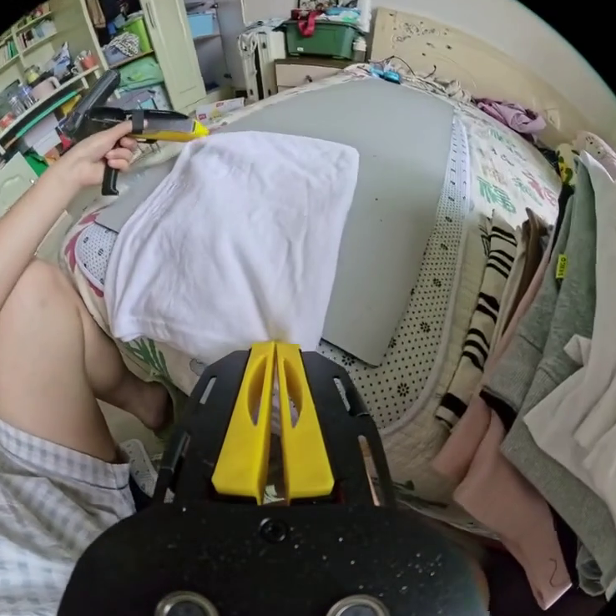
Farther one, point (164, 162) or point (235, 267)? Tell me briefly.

The farther one is point (164, 162).

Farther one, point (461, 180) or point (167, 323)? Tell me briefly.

The farther one is point (461, 180).

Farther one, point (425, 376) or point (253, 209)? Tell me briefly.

The farther one is point (253, 209).

